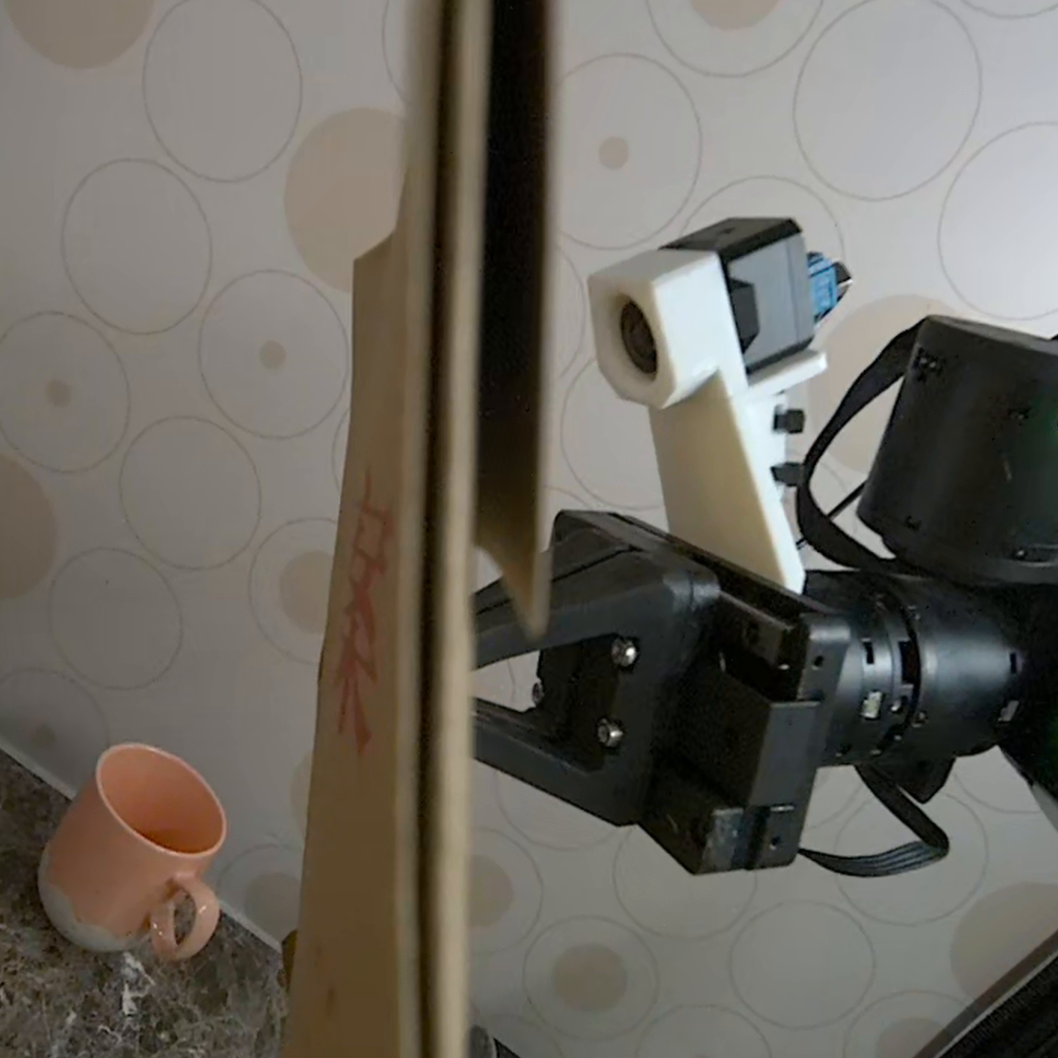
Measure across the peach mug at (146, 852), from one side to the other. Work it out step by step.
Real span ≈ 9.9 cm
Opposite edges: (53, 835), (210, 865)
Span in the image = √((210 − 53)² + (865 − 835)²) = 160 px
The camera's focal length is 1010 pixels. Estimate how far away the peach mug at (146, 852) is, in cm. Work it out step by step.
Distance from the camera = focal length × real span / span in the image = 1010 × 9.9 / 160 = 62.5 cm
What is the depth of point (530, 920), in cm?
78.3
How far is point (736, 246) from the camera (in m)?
0.243
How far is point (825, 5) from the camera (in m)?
0.595
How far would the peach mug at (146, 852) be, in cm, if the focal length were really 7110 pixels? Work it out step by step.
Distance from the camera = focal length × real span / span in the image = 7110 × 9.9 / 160 = 439.9 cm
